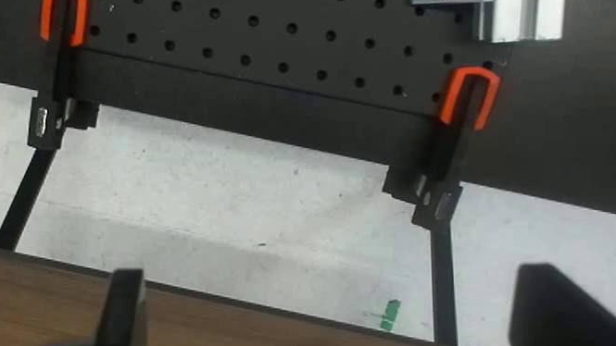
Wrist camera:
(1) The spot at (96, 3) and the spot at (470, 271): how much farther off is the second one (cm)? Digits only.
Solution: 87.7
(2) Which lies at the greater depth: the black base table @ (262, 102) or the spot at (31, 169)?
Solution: spot at (31, 169)
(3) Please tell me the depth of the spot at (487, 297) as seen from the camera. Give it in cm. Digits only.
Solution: 134.0
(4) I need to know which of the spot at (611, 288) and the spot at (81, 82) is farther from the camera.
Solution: spot at (611, 288)
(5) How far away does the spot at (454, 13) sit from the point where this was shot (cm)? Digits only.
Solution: 47.1
